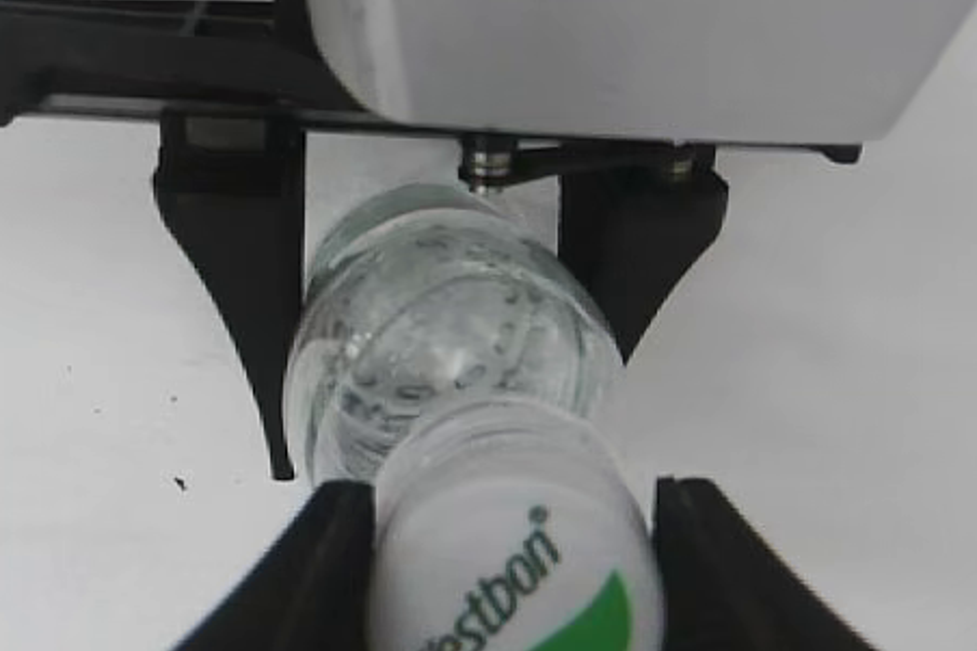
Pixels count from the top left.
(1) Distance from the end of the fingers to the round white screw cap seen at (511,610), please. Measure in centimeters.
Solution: approx. 1.5 cm
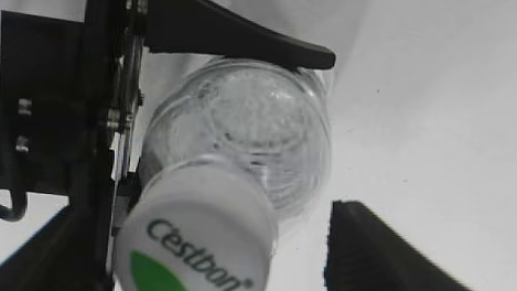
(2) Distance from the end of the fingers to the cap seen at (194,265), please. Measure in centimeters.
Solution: approx. 2.3 cm
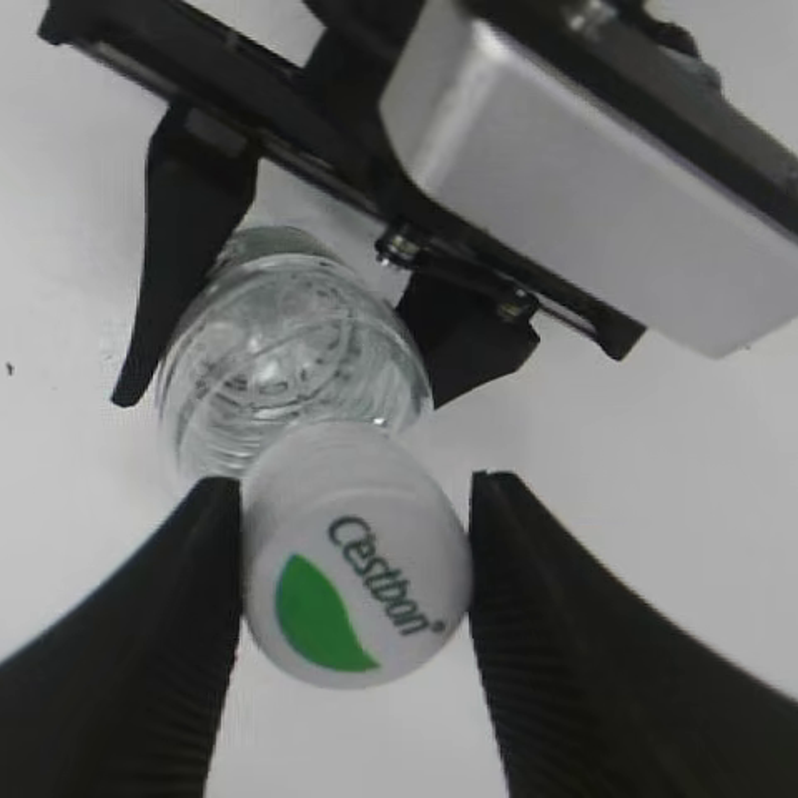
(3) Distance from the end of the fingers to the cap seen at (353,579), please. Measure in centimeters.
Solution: approx. 1.9 cm
